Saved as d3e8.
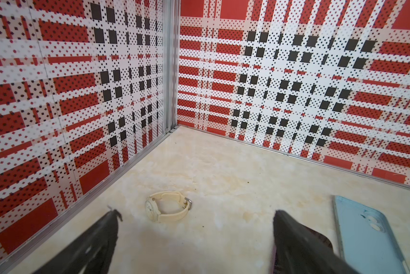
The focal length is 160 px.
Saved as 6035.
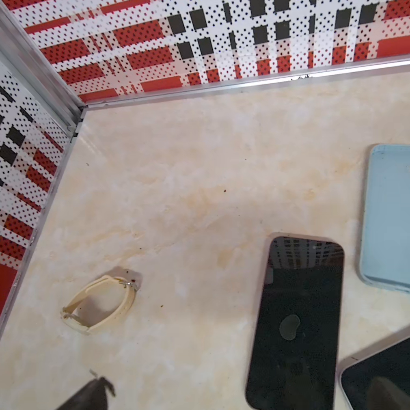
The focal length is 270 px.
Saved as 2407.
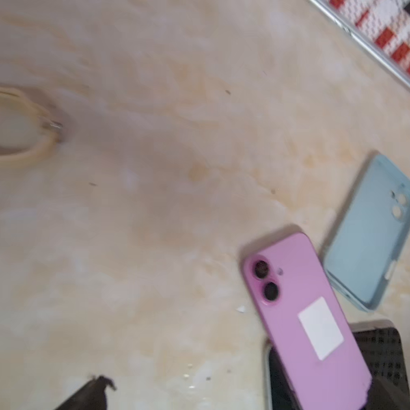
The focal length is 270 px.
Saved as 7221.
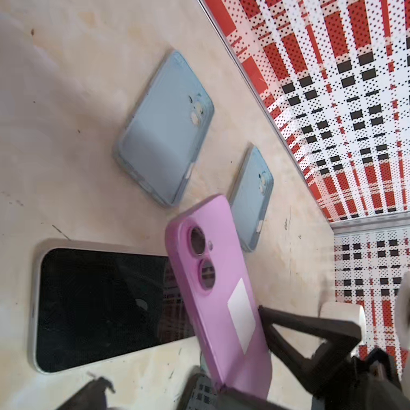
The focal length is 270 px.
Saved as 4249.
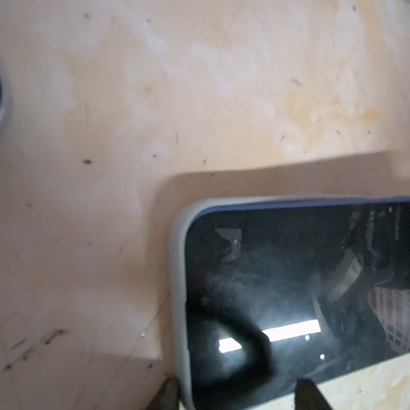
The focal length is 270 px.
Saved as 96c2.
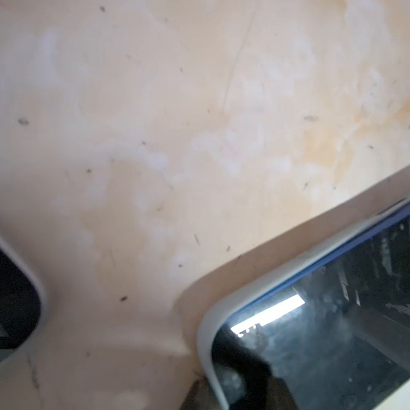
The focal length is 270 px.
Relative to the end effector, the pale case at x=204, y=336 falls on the left.
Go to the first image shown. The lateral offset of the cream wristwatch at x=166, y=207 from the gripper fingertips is 4.7 centimetres to the left.
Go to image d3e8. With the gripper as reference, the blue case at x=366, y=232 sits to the right.
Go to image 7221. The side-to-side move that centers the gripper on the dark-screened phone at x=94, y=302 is 9.5 centimetres to the left.
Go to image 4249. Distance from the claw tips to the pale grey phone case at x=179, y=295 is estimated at 4.0 centimetres.
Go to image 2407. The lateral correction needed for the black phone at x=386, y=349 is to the right.
